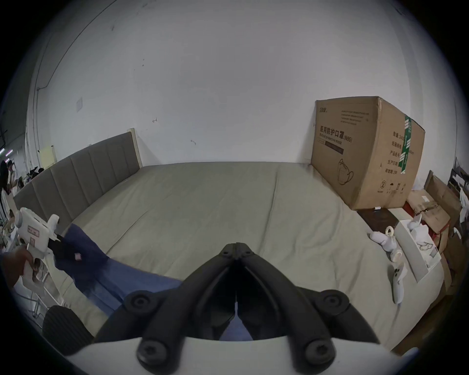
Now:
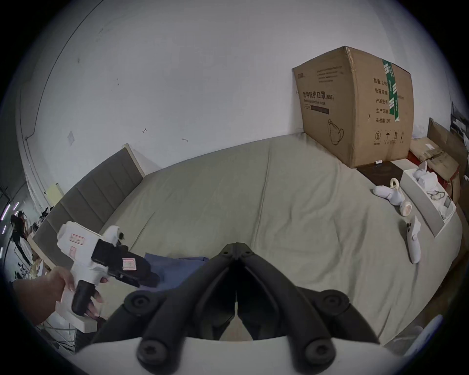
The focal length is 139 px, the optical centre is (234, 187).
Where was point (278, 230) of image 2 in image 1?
[281, 260]
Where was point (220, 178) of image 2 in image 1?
[225, 192]
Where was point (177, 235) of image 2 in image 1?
[171, 244]
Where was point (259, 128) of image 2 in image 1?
[270, 149]
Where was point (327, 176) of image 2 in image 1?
[330, 214]
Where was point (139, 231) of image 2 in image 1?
[128, 226]
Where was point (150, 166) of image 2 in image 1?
[150, 158]
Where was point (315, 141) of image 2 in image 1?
[321, 176]
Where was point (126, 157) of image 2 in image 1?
[128, 142]
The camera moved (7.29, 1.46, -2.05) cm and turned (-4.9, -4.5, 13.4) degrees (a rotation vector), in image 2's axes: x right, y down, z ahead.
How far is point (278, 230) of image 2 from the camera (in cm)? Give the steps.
In image 1: (281, 260)
Lens distortion: too large to triangulate
Estimated depth: about 34.8 cm
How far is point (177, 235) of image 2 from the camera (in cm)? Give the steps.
In image 1: (171, 244)
Lens distortion: too large to triangulate
Estimated depth: about 43.2 cm
